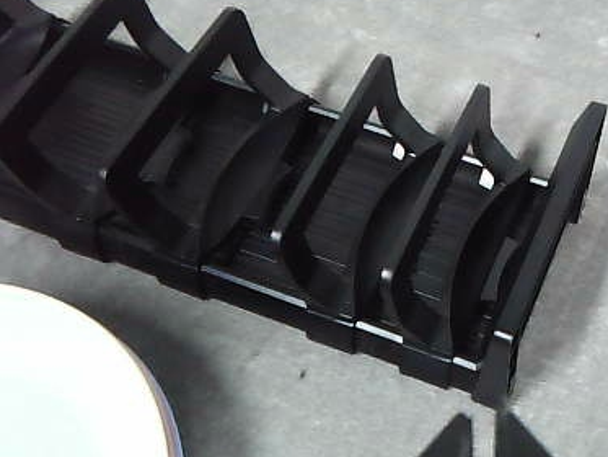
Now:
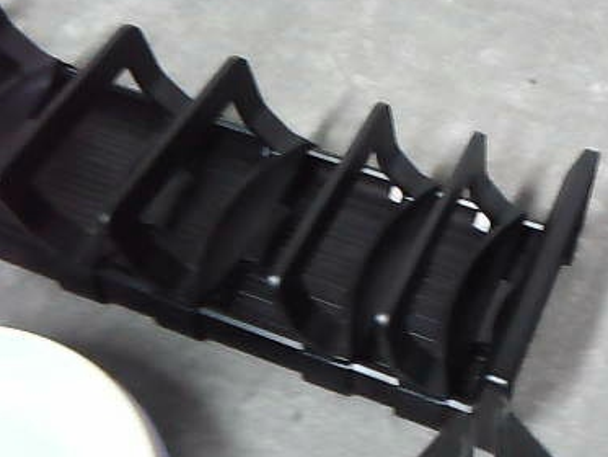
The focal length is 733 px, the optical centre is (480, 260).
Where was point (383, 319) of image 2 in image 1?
[388, 277]
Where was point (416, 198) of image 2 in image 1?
[419, 154]
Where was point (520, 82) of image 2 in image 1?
[525, 36]
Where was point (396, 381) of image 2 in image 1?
[402, 339]
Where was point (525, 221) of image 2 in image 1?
[530, 177]
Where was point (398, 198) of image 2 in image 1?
[400, 155]
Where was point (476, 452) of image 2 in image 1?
[483, 410]
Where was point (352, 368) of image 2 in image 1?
[357, 326]
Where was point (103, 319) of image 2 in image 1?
[105, 277]
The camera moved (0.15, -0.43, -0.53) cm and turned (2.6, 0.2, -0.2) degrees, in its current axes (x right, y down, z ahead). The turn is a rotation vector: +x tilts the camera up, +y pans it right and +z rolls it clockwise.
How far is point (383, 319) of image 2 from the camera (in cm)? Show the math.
Same point in image 1: (388, 277)
Lens distortion: small
Corrected for the turn = (388, 277) rotated by (-2.6, -0.2, 0.2) degrees = (385, 310)
Shift in y = 310 - 319 = -9 px, too small to triangulate
Depth ≈ 27.6 cm
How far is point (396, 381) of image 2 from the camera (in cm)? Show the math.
Same point in image 1: (402, 339)
Lens distortion: small
Corrected for the turn = (402, 339) rotated by (-2.6, -0.2, 0.2) degrees = (399, 373)
Shift in y = 373 - 381 = -8 px, too small to triangulate
Depth ≈ 32.2 cm
